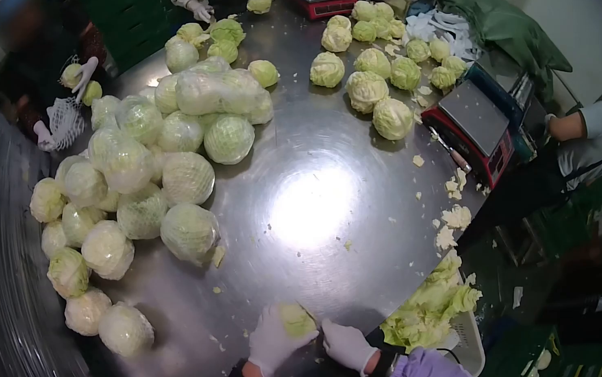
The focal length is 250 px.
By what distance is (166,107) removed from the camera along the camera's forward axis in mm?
557

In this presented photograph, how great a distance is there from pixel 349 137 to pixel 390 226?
0.270m

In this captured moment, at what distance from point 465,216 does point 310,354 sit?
0.553m

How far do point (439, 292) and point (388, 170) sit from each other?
0.471 meters

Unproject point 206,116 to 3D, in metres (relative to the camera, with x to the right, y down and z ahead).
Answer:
(-0.231, -0.181, 0.568)

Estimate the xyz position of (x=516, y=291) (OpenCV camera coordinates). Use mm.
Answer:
(1638, 718, 1218)

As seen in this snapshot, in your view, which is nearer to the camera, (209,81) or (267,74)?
(209,81)

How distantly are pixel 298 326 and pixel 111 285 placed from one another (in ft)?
1.794

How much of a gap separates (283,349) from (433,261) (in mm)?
431

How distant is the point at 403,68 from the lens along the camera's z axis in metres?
0.715

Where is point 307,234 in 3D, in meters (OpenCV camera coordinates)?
(0.016, 0.107, 0.574)

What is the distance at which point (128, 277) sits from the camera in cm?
52.7

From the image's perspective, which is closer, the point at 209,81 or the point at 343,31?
the point at 209,81

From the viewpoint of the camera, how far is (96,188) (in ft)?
1.420

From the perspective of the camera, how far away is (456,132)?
0.644m

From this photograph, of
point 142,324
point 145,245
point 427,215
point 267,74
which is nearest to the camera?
point 142,324

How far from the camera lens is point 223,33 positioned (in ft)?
2.472

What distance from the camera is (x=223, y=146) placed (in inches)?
21.51

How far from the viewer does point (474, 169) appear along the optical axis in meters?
0.663

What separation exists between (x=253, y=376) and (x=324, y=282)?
0.877 feet

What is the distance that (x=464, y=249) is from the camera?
4.371ft

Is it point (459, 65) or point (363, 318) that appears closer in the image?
point (363, 318)

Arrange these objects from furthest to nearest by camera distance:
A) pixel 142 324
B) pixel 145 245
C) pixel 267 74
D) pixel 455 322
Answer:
pixel 455 322 → pixel 267 74 → pixel 145 245 → pixel 142 324
